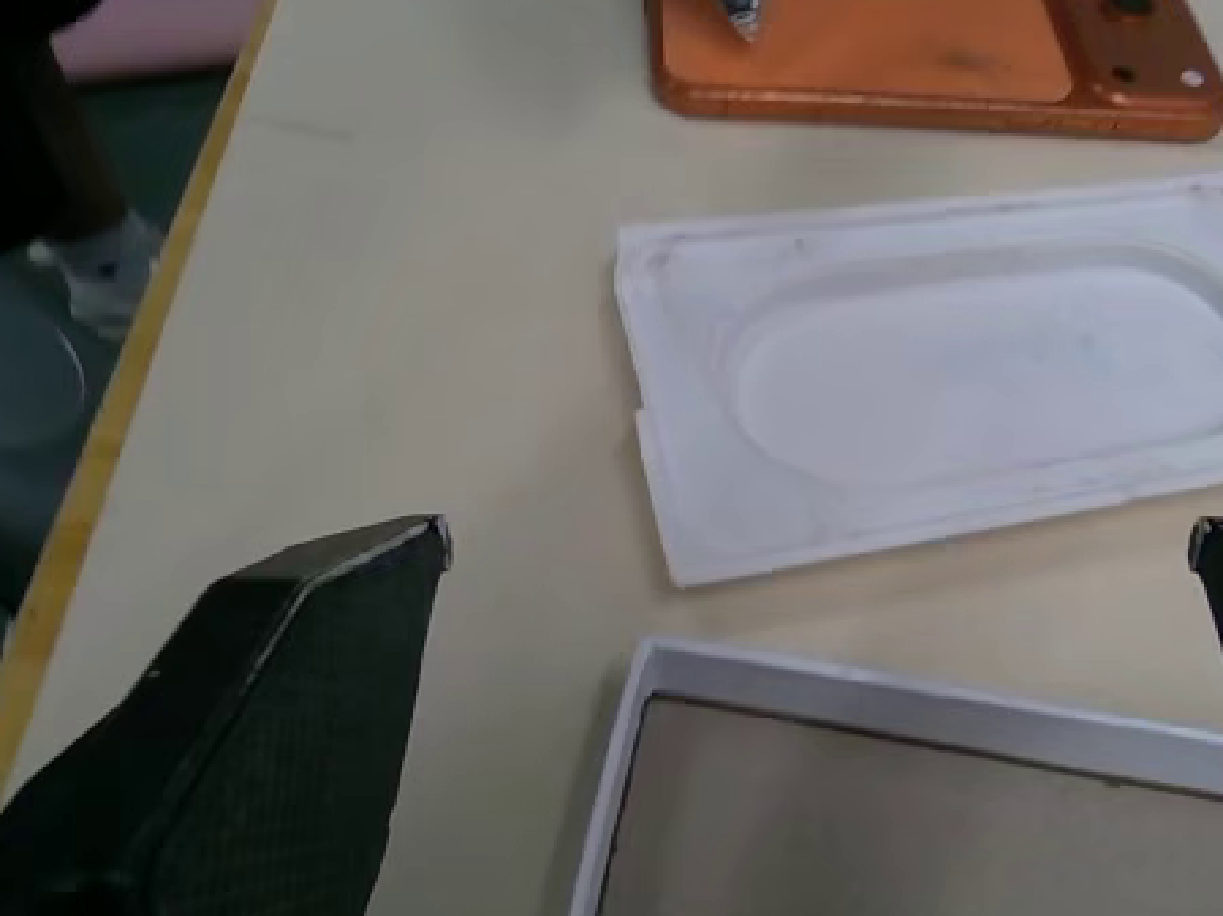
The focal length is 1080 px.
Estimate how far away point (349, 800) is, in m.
0.077
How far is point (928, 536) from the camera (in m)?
0.206
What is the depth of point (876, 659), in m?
0.192
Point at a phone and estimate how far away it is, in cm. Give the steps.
Pixel: (890, 58)
Edges: (648, 18), (1207, 47)
Span in the image = √((1207 - 648)² + (47 - 18)²) = 560 px
True span ≈ 15.3 cm
Distance from the camera = focal length × true span / span in the image = 1080 × 15.3 / 560 = 29.5 cm
